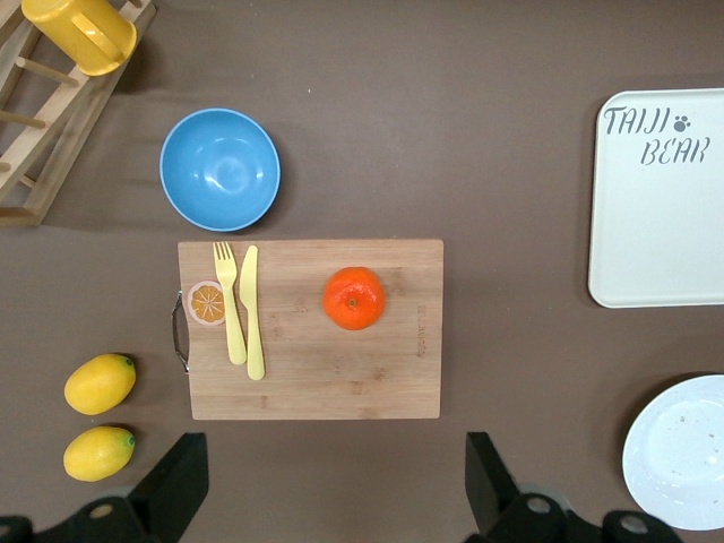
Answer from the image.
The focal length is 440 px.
I'd like the distance from the camera to the surface at 301,361.
[a] 28.8 cm [b] 79.4 cm [c] 40.4 cm [d] 56.6 cm
Answer: [d] 56.6 cm
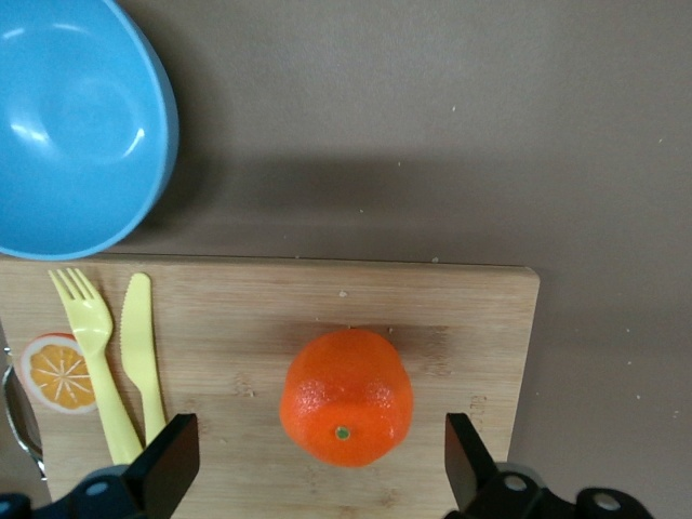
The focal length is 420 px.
I'd like the distance from the camera to the surface at 663,360.
[a] 7.4 cm [b] 17.6 cm [c] 27.1 cm [d] 11.4 cm
Answer: [c] 27.1 cm
